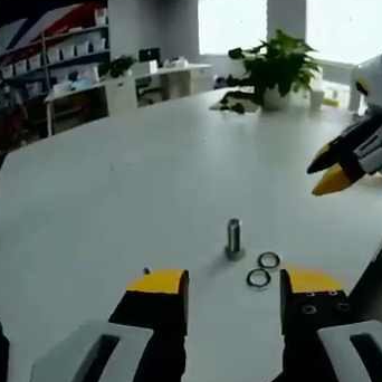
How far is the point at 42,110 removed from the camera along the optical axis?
4228mm

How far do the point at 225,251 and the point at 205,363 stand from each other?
0.177 meters

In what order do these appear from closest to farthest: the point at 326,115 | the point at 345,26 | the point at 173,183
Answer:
1. the point at 173,183
2. the point at 326,115
3. the point at 345,26

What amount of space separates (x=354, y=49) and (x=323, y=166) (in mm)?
2385

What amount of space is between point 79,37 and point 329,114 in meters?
5.300

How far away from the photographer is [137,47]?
182.75 inches

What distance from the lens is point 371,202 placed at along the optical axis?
1.272ft

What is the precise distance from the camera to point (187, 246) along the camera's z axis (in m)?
0.382

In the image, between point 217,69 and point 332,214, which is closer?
point 332,214

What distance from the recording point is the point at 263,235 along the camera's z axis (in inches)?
14.86

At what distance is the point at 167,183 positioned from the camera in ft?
1.775

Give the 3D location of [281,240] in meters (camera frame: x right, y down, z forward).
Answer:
(0.145, 0.084, 0.360)

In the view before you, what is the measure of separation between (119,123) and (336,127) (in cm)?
90.4

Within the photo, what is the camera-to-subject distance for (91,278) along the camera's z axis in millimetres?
338

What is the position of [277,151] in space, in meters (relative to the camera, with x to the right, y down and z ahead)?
(0.240, -0.109, 0.620)

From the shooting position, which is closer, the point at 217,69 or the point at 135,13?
the point at 217,69

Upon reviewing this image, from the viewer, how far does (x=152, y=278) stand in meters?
0.105

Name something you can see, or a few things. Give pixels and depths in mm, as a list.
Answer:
- potted plant [277,66]: 806 mm
- short threaded stud [235,237]: 326 mm
- white table [137,184]: 553 mm
